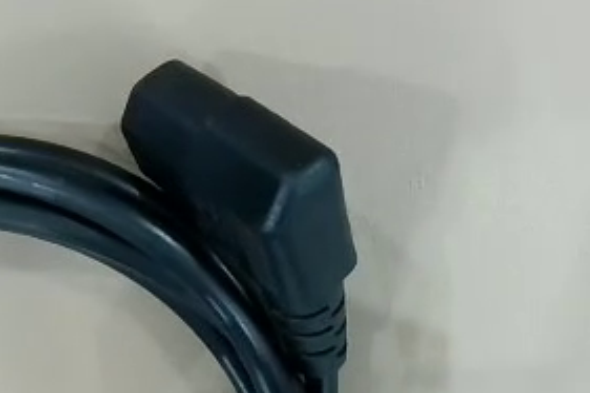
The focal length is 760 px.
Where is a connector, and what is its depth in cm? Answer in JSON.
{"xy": [259, 183], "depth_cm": 10.5}
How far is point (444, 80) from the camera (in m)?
0.131
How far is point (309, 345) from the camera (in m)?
0.130
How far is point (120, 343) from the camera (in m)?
0.148
